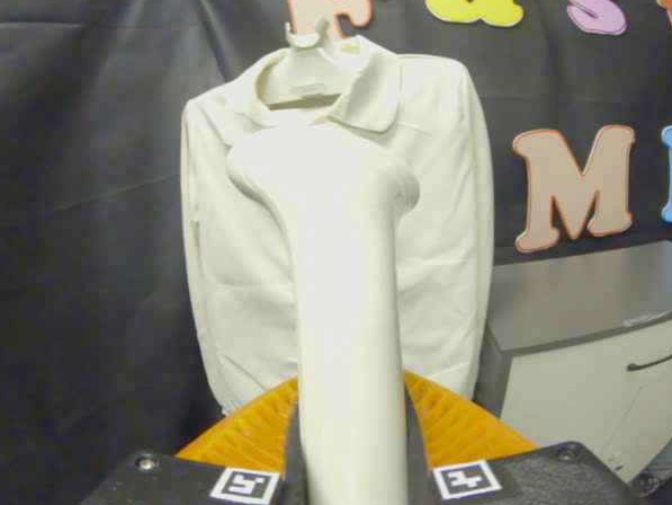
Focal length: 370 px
(1) What's the camera depth reading for pixel (242, 203) in cm? Answer in JSON.
Solution: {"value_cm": 44.9}
(2) How far from the camera would you say pixel (263, 259) is in cm? Answer in JSON.
Solution: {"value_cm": 45.7}
(3) For this image, is pixel (124, 126) less than 90 cm away from the camera? Answer in JSON.
Solution: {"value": true}
